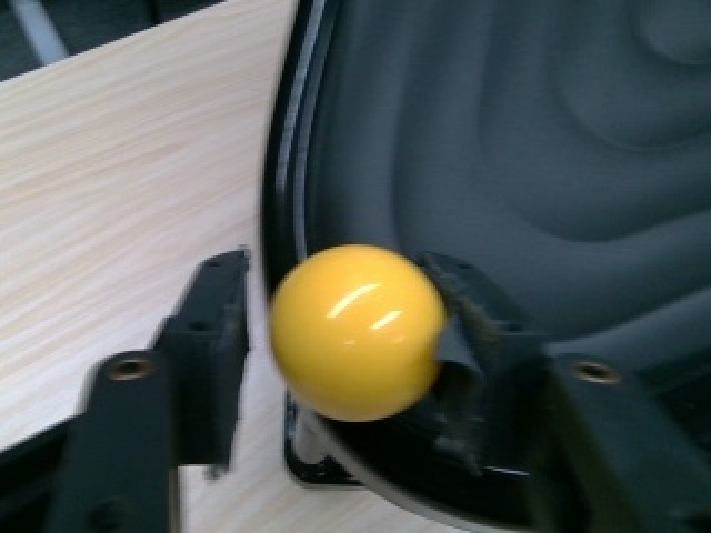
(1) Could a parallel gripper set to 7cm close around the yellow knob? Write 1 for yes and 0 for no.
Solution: 1
